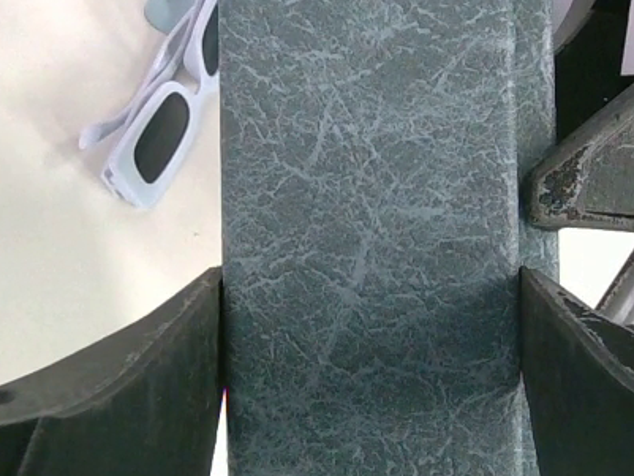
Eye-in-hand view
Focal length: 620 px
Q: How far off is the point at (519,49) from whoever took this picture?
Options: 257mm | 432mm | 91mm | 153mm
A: 153mm
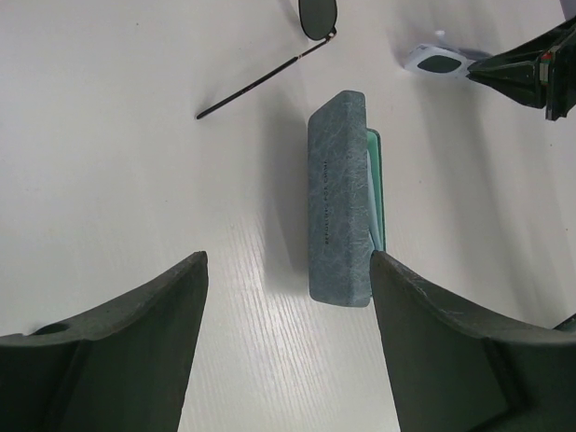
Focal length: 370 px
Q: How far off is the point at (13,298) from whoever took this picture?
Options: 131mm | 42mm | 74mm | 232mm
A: 232mm
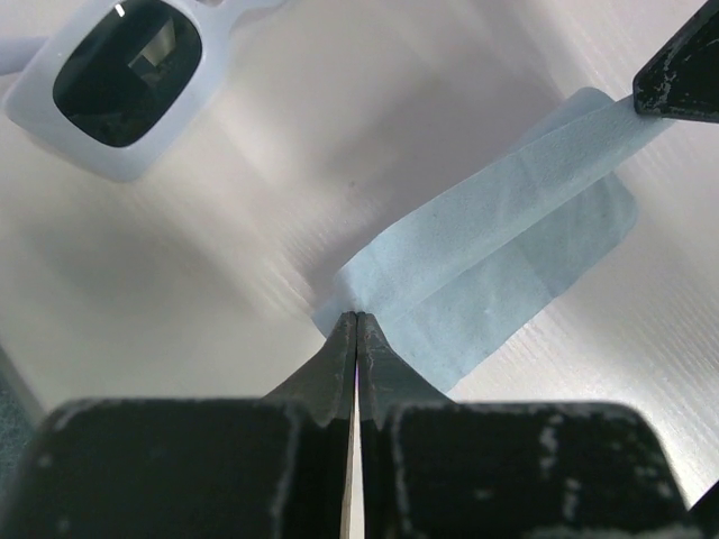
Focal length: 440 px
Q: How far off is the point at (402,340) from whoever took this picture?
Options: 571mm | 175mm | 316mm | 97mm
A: 175mm
